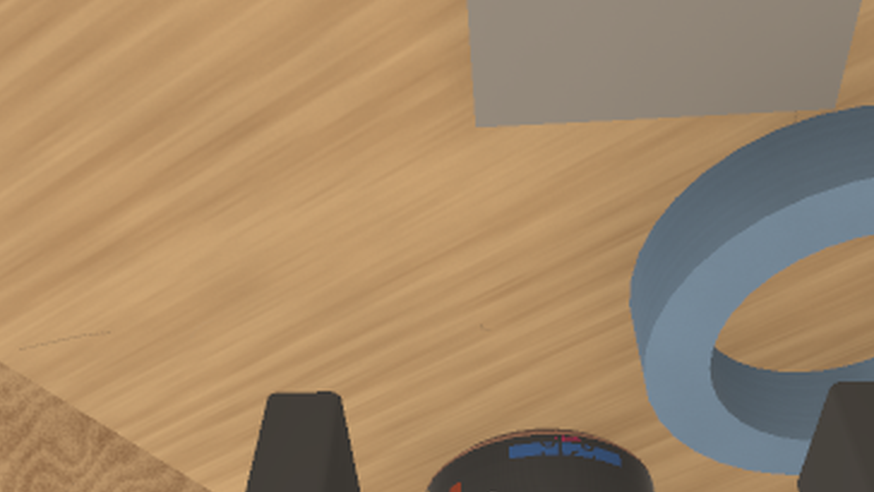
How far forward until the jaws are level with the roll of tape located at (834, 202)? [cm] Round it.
7 cm more.
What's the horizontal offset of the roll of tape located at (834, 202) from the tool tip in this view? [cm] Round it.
Should be 6 cm right.
